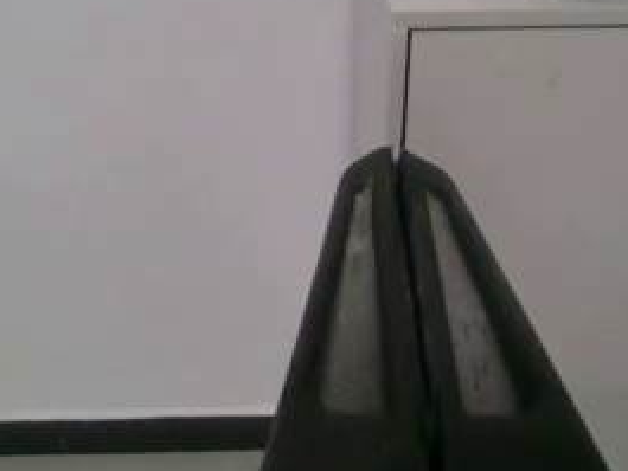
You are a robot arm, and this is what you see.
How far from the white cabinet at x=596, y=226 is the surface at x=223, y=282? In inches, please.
~15.6 in
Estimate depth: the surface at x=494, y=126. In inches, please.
~14.3 in
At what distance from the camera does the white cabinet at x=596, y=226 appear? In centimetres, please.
~41.0 cm
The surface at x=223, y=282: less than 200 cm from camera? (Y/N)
Y
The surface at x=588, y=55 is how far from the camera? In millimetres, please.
~346 mm
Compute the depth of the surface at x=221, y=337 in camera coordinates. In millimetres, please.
~769 mm
